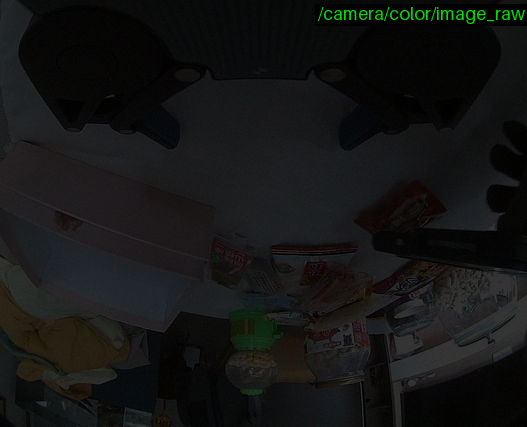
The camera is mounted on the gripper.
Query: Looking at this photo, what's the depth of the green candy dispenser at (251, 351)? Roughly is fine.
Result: roughly 34 centimeters
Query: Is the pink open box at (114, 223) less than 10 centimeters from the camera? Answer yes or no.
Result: no
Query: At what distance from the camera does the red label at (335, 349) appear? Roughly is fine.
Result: roughly 32 centimeters
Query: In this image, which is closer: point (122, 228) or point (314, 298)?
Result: point (122, 228)
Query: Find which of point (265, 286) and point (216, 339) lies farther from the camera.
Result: point (216, 339)
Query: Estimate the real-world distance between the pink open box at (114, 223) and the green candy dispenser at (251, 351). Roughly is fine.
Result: roughly 31 centimeters
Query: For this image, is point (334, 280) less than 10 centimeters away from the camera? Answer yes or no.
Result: no
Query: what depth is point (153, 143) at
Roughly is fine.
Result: roughly 15 centimeters
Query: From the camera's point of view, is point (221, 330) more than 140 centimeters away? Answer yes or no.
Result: yes
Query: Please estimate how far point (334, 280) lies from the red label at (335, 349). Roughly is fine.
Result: roughly 19 centimeters
